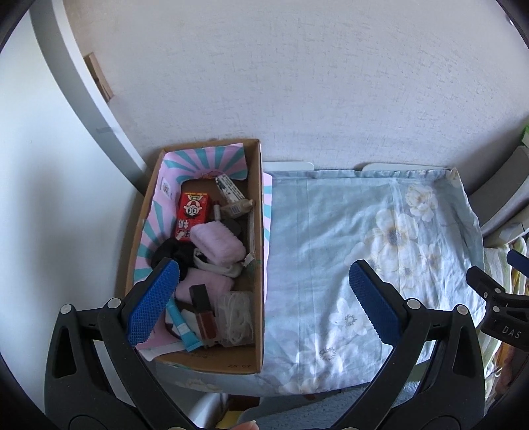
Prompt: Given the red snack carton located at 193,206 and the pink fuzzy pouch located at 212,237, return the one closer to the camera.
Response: That's the pink fuzzy pouch.

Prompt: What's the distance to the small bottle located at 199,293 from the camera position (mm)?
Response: Roughly 254 millimetres from the viewpoint.

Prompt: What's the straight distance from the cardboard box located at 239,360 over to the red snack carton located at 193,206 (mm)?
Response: Approximately 243 millimetres.

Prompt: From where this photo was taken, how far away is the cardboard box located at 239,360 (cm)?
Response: 19.2 centimetres.

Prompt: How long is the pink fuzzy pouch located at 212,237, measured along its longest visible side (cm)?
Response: About 7.7 centimetres.

